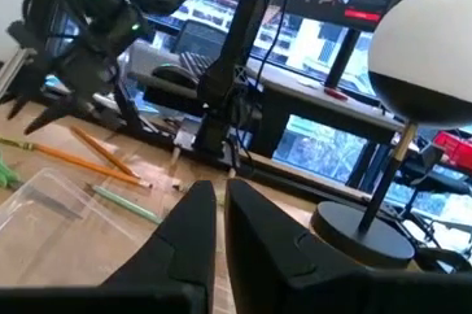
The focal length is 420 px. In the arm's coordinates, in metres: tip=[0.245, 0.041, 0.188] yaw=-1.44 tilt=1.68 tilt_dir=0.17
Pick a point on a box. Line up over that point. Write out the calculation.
Box: at (33, 230)
Going straight down, the gripper lands: below the picture
Offset right in the picture ~ -0.096 m
Offset up in the picture ~ 0.272 m
Picture right, in the arm's axes = (cos(yaw), sin(yaw)) = (cos(-1.44), sin(-1.44)) = (0.130, -0.991)
Picture up, in the arm's axes = (-sin(yaw), cos(yaw)) = (0.991, 0.130)
Move = offset right * picture right + offset up * picture up = -0.096 * (0.130, -0.991) + 0.272 * (0.991, 0.130) = (0.257, 0.130) m
New position = tip + move = (0.245, 0.041) + (0.257, 0.130) = (0.502, 0.171) m
Distance to move = sqrt(0.257**2 + 0.130**2) = 0.288 m
Lined up already (within 0.02 m)? 0.288 >= 0.02, so no
